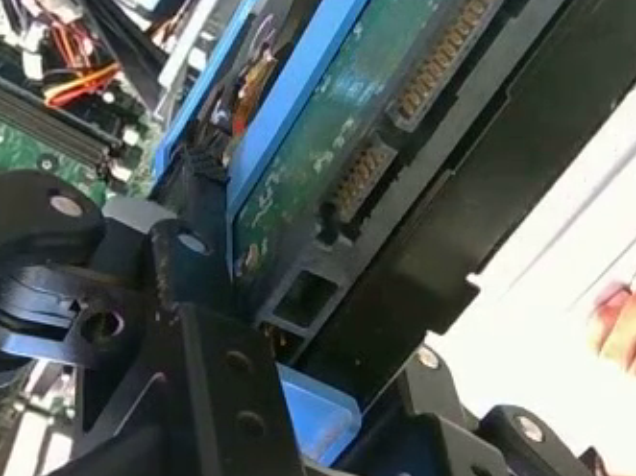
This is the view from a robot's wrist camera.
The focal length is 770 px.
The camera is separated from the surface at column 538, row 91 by 9 centimeters.
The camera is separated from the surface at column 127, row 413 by 10 centimeters.
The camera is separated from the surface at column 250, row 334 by 10 centimeters.
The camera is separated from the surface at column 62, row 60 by 32 centimeters.
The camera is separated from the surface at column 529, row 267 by 48 centimeters.
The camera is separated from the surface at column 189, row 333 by 9 centimeters.
